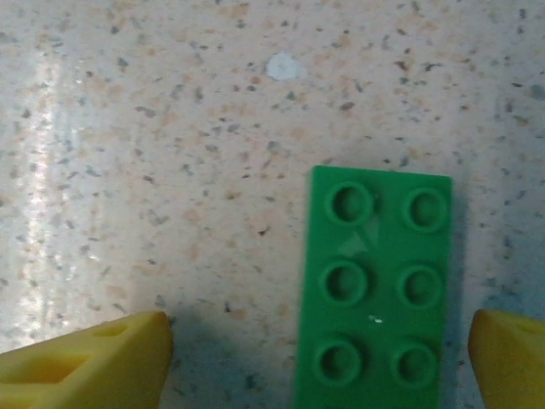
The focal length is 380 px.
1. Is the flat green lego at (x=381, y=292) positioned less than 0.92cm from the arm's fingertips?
nope
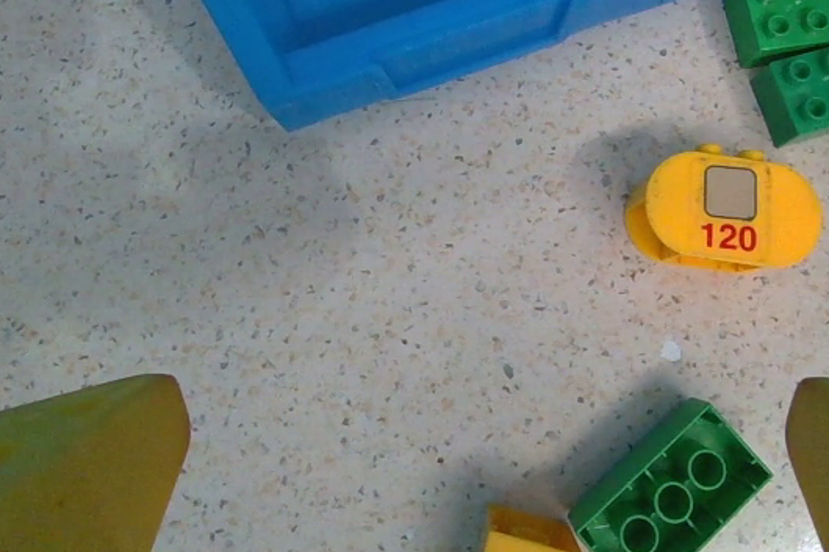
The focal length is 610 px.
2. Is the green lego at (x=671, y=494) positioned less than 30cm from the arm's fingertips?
yep
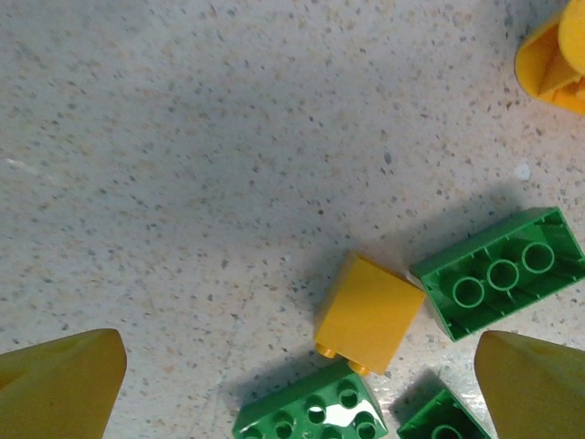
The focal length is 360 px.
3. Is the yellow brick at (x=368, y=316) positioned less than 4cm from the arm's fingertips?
nope
